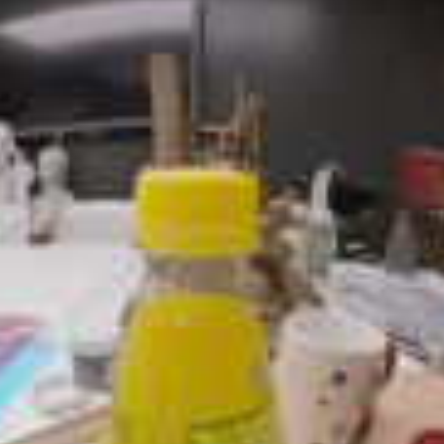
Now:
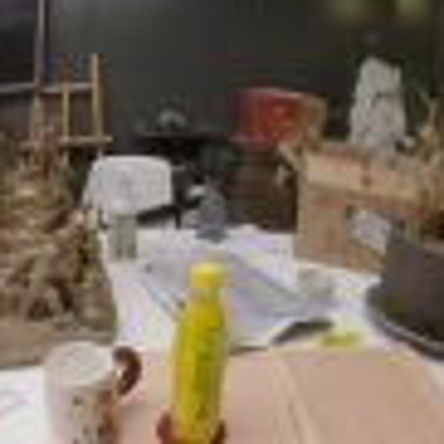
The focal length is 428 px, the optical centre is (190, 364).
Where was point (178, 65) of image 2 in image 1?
[327, 119]
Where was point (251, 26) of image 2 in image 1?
[396, 84]
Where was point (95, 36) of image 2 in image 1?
[245, 80]
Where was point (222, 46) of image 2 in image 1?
[369, 102]
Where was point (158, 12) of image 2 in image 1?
[306, 61]
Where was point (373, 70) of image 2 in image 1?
out of view
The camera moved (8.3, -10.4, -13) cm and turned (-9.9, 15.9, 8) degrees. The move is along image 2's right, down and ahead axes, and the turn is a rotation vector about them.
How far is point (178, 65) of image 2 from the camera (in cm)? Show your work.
In image 1: (327, 119)
Lens distortion: too large to triangulate
Estimated depth ≈ 227.5 cm
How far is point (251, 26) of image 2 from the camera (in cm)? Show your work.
In image 1: (396, 84)
Lens distortion: too large to triangulate
Estimated depth ≈ 215.3 cm
